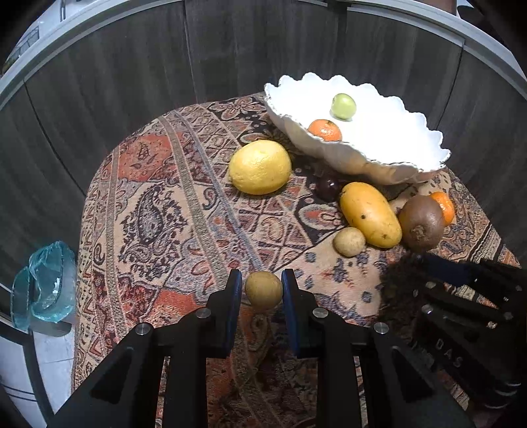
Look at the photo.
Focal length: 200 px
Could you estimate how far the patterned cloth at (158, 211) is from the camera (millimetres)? 196mm.
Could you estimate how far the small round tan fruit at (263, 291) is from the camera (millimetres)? 103mm.
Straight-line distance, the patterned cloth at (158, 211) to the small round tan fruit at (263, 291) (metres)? 0.153m.
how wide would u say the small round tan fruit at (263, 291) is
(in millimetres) 21mm.
